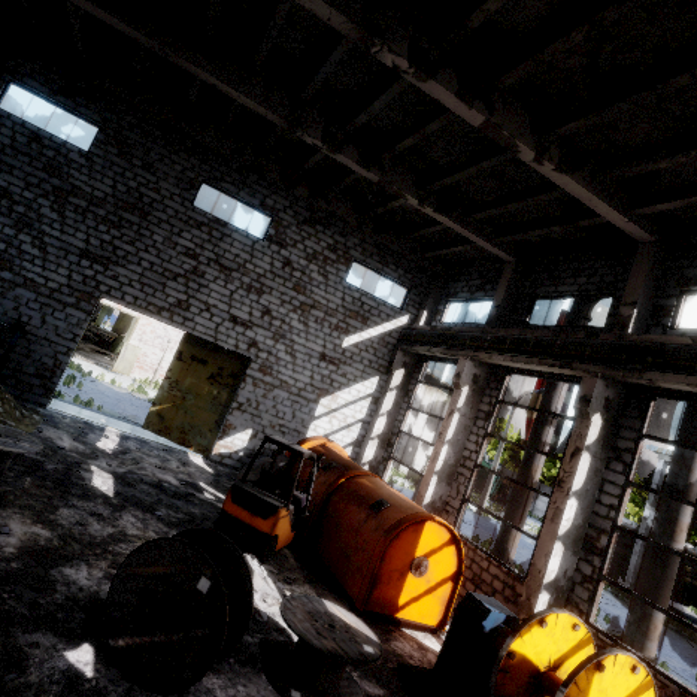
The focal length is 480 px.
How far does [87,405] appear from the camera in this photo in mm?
18943

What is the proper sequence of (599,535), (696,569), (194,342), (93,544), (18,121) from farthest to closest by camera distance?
1. (696,569)
2. (194,342)
3. (18,121)
4. (599,535)
5. (93,544)

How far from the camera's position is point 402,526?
33.2 feet

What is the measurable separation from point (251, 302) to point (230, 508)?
8.59m

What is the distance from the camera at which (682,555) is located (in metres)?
9.70

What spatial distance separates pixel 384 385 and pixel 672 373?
433 inches

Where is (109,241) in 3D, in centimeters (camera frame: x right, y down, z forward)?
(-790, -357, 1506)

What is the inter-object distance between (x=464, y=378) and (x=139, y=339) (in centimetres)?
2536

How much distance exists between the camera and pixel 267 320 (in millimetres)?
17475

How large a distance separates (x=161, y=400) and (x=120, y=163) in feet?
27.9

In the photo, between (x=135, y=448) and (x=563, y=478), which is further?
(x=135, y=448)

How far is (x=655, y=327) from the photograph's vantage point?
459 inches

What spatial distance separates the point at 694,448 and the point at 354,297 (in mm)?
11686

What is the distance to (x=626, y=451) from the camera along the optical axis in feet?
36.9

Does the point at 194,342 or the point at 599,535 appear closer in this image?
the point at 599,535

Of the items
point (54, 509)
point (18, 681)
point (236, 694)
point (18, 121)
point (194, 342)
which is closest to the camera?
point (18, 681)

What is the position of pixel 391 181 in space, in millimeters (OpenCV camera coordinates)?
(1258, -5011, 13945)

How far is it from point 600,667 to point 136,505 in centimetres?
860

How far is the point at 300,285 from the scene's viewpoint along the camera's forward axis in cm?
1791

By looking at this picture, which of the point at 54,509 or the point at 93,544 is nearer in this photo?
the point at 93,544

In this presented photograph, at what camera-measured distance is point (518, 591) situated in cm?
1229

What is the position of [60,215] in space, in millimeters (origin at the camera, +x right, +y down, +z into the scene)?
(-9213, -4259, 14417)

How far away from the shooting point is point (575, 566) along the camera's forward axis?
1132 cm
